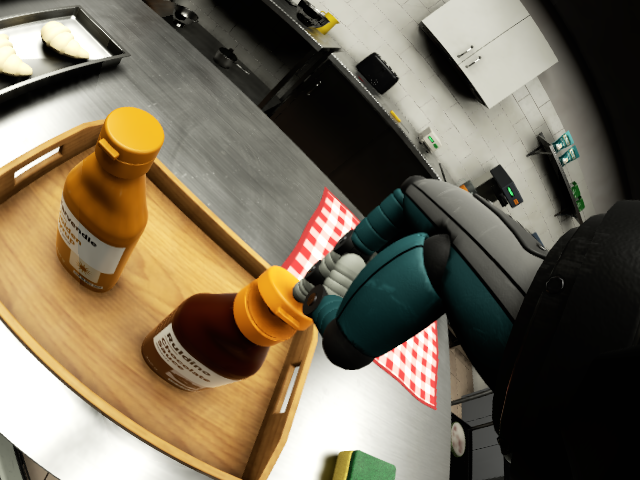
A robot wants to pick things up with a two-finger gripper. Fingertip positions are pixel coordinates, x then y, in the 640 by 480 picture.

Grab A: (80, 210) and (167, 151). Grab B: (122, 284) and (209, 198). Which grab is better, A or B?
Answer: A

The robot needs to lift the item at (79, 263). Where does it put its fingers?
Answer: [[88, 131], [165, 181]]

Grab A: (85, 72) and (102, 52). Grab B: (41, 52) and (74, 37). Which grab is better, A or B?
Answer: B

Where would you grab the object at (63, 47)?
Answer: [[43, 54], [78, 39]]

